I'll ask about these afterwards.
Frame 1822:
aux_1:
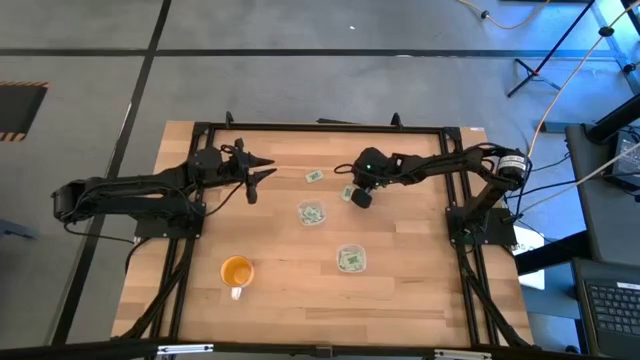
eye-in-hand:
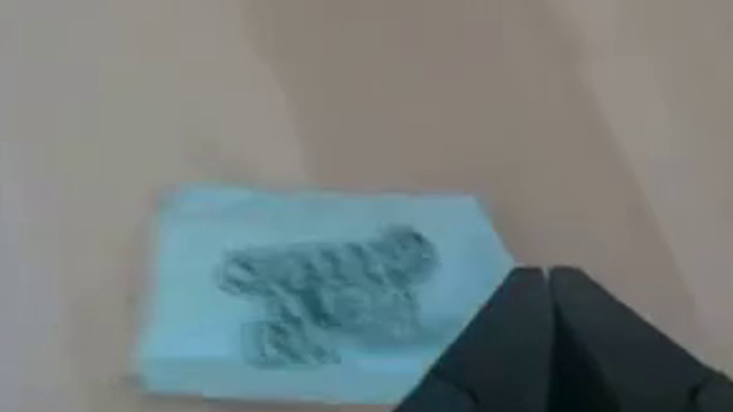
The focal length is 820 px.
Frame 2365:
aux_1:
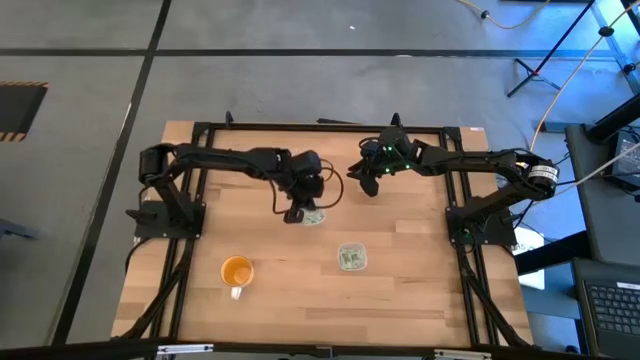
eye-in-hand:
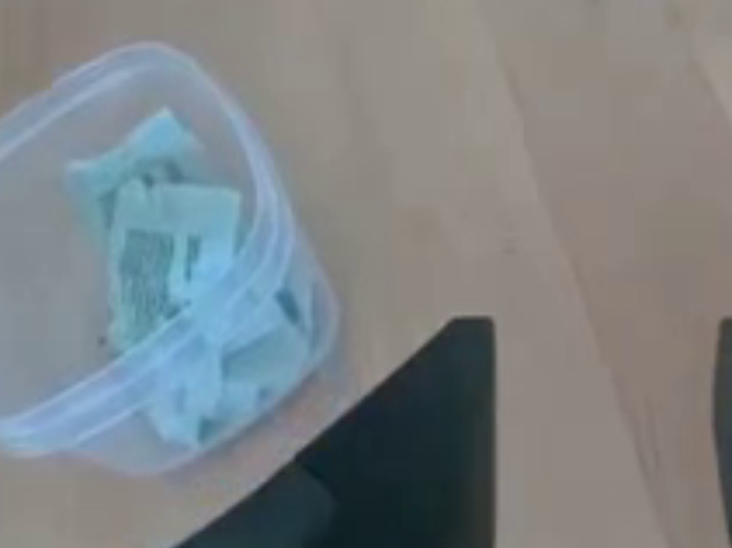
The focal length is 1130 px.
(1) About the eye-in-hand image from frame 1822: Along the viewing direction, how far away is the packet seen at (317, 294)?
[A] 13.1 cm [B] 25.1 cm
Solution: [A]
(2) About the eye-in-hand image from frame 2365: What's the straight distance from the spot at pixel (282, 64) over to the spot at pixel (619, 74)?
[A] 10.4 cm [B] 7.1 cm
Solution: [A]
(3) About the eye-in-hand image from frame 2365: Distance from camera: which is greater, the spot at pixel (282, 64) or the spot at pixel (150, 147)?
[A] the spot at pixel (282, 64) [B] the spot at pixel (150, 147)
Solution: [A]
